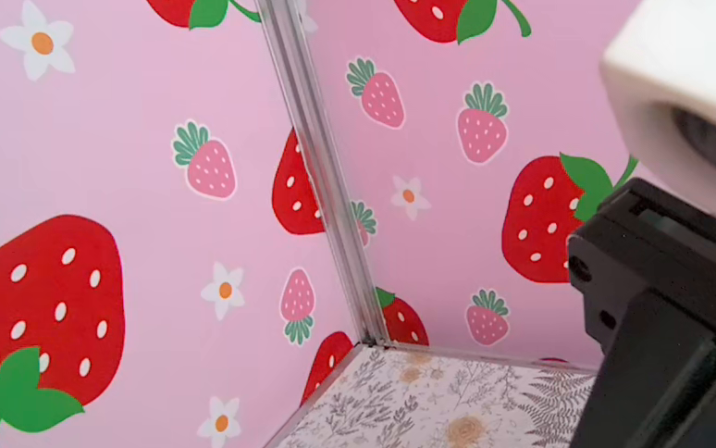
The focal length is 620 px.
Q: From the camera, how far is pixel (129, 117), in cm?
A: About 69.8 centimeters
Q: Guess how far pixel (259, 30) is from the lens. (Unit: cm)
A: About 82.8 centimeters
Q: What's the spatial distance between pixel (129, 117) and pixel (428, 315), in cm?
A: About 47.3 centimeters
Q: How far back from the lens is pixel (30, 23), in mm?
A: About 625 millimeters
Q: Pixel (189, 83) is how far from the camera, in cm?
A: About 75.3 centimeters
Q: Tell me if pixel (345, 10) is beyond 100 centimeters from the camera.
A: No
